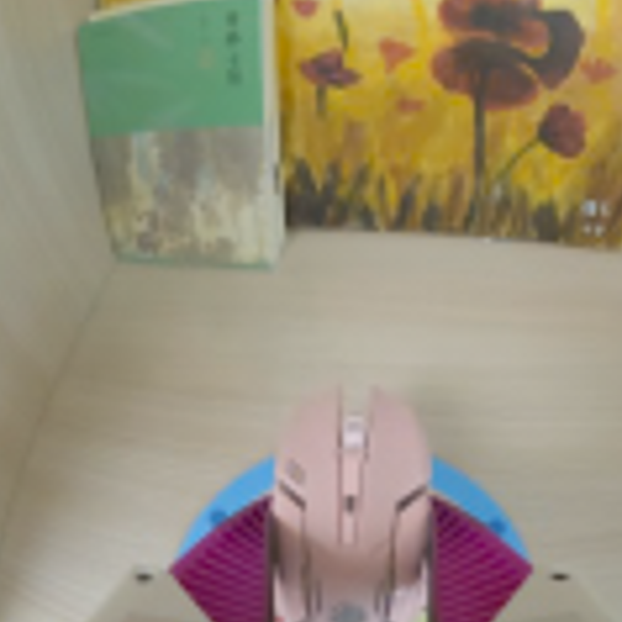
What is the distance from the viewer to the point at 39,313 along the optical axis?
1.073 ft

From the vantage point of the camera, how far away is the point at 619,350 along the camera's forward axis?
0.312 metres

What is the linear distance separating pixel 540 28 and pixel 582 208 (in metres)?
0.166

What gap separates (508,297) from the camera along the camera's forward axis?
0.359 meters

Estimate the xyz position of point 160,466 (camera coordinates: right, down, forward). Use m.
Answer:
(-0.105, 0.106, 0.293)

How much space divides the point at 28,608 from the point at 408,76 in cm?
48.9

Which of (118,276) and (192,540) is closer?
(192,540)

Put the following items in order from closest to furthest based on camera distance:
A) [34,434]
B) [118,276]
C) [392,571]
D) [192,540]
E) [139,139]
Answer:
[392,571], [192,540], [34,434], [139,139], [118,276]

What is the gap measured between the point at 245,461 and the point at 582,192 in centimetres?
35.4

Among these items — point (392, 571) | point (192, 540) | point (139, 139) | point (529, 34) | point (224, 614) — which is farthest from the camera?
point (139, 139)

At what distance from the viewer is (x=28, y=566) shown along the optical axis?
0.241m

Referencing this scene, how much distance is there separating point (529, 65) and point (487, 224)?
0.489 ft

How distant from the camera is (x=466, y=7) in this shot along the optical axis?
0.280m

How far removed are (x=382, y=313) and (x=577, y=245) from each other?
8.05 inches

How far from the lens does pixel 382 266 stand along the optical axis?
15.64 inches

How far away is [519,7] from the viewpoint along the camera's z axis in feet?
0.882

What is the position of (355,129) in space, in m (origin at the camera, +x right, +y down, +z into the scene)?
(0.035, -0.151, 0.362)

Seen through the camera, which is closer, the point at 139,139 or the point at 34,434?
the point at 34,434

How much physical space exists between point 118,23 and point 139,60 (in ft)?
0.134

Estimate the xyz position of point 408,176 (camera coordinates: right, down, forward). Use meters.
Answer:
(0.082, -0.116, 0.379)

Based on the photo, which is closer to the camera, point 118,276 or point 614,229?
point 614,229

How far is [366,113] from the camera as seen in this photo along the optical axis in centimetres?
35.2

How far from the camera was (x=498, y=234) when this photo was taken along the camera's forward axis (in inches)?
15.47
